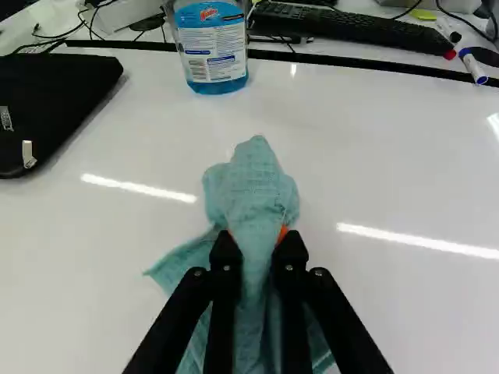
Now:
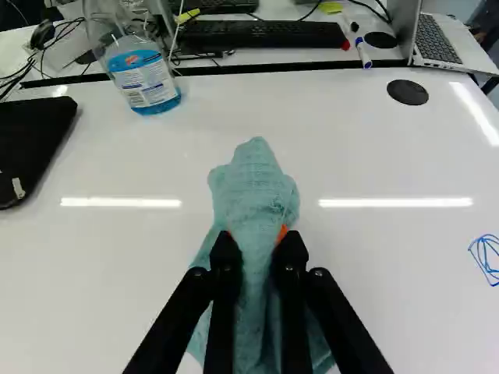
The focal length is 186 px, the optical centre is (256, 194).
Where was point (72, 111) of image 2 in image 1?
[116, 76]
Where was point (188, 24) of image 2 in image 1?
[262, 4]
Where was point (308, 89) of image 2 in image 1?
[408, 94]
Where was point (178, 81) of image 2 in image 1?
[247, 62]
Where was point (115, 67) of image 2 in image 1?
[185, 21]
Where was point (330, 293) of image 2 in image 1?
on the gripper
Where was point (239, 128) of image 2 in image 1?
[321, 127]
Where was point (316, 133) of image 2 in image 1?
[427, 151]
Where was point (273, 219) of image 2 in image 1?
moved
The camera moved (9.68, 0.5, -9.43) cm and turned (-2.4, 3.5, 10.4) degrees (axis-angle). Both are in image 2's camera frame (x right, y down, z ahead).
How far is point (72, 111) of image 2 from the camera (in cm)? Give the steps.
Same point in image 1: (116, 76)
Lens distortion: too large to triangulate
Depth by eye ≈ 40.4 cm
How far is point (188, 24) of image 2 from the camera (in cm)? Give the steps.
Same point in image 1: (262, 4)
Lens distortion: small
Corrected for the turn = (262, 4) rotated by (2.4, -3.5, -10.4) degrees = (214, -11)
Disparity in y = -11 − 24 = -35 px
Pixels from centre = -11 − 194 = -205 px
Depth = (focal length × move down − pixels from centre × move ahead) ÷ disparity = (186 × 0.5 − (-205) × (-9.43)) ÷ (-35) = (93 − 1933.15) ÷ (-35) = -1840.15 ÷ (-35) = 52.6 cm
